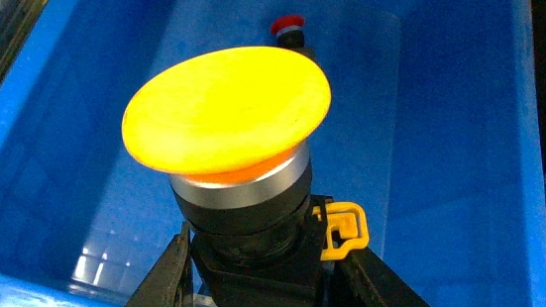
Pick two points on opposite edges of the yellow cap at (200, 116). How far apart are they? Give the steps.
Real span ≈ 3.9 cm
Edges: (123, 136), (328, 85)
Span in pixels = √((328 - 123)² + (136 - 85)²) = 211 px
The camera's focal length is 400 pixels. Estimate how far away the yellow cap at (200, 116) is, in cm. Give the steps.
Depth = focal length · real span / span in pixels = 400 · 3.9 / 211 = 7.4 cm
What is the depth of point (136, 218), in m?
0.35
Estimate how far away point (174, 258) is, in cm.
8.2
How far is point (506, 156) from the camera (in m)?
0.27
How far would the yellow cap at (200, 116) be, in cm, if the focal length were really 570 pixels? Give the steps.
Depth = focal length · real span / span in pixels = 570 · 3.9 / 211 = 10.5 cm
